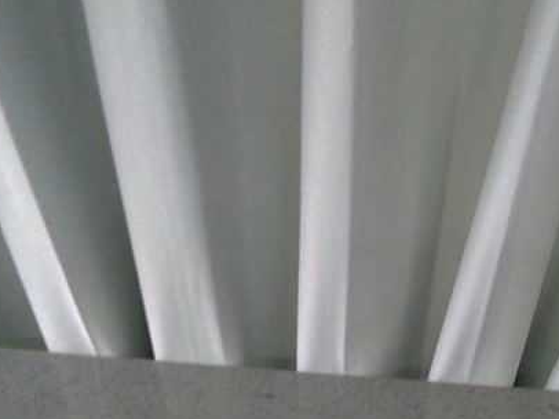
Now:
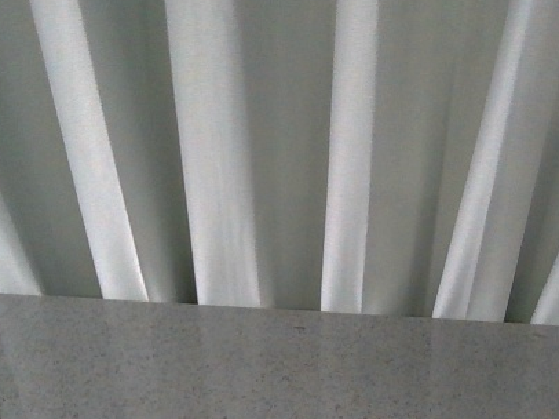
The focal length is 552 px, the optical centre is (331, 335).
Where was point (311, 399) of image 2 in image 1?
out of view
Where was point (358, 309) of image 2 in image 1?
[340, 369]
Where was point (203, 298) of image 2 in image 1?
[159, 352]
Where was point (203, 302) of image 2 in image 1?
[159, 357]
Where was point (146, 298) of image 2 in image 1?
[93, 352]
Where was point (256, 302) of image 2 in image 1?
[220, 359]
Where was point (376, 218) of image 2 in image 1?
[359, 270]
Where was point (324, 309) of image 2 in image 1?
[300, 368]
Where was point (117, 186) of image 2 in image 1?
[44, 231]
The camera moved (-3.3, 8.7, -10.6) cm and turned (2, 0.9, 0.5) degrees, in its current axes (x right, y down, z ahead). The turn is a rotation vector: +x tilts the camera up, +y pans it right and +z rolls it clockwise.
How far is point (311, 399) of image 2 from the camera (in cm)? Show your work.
In image 1: out of view, so can't triangulate
Depth ≈ 53.1 cm
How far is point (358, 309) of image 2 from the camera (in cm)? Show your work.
In image 1: (340, 369)
Lens distortion: small
Corrected for the turn = (340, 369) rotated by (-2, -0.9, -0.5) degrees = (332, 388)
Disparity in y = 388 - 309 = 79 px
Pixels from centre = 388 - 335 = 53 px
Depth = (focal length · move down - pixels from centre · move ahead) / disparity = (552 · 8.7 - 53 · (-10.6)) / 79 = (4802.4 - (-561.8)) / 79 = 5364.2 / 79 = 67.9 cm
